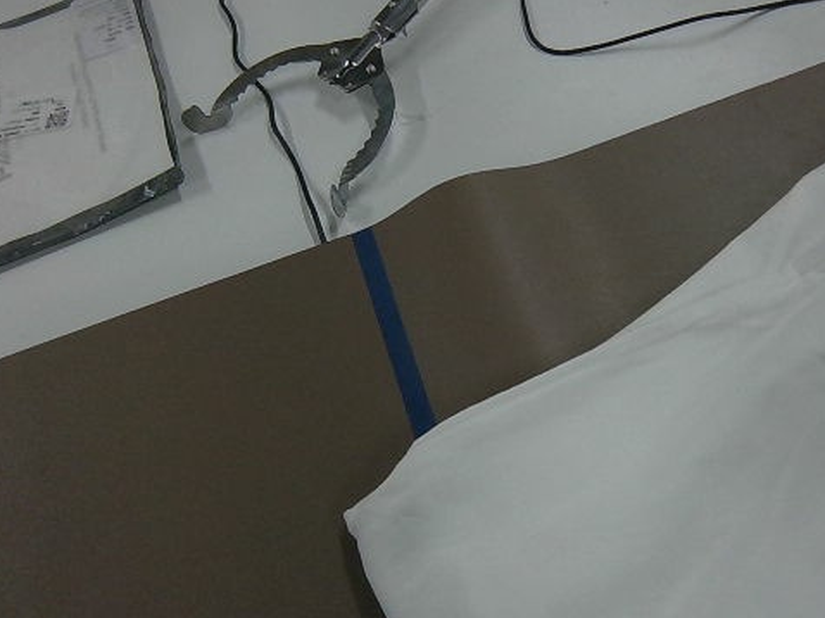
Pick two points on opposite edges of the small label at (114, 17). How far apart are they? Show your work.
Physical span ~ 5.0 cm
Edges: (76, 29), (136, 11)
Span in pixels = sqrt((136 - 76)**2 + (29 - 11)**2) = 63 px
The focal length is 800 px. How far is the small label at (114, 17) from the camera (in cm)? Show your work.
Distance from the camera = focal length * physical span / span in pixels = 800 * 5.0 / 63 = 63.5 cm
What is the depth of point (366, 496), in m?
0.300
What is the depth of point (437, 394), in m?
0.327
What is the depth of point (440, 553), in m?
0.286
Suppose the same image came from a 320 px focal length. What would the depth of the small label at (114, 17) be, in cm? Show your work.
Distance from the camera = focal length * physical span / span in pixels = 320 * 5.0 / 63 = 25.4 cm
